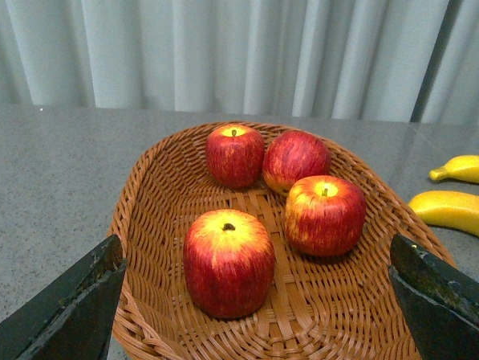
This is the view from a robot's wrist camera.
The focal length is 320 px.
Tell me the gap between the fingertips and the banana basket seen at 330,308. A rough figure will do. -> About 0.18 meters from the banana basket.
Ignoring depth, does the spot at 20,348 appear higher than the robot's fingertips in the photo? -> No.
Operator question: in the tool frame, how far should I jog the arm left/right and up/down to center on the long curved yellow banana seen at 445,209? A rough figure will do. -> The gripper should go 0.23 meters right and 0.14 meters down.
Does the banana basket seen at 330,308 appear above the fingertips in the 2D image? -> No.
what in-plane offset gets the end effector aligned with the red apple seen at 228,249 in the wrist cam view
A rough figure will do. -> It needs 0.00 meters left and 0.08 meters down.
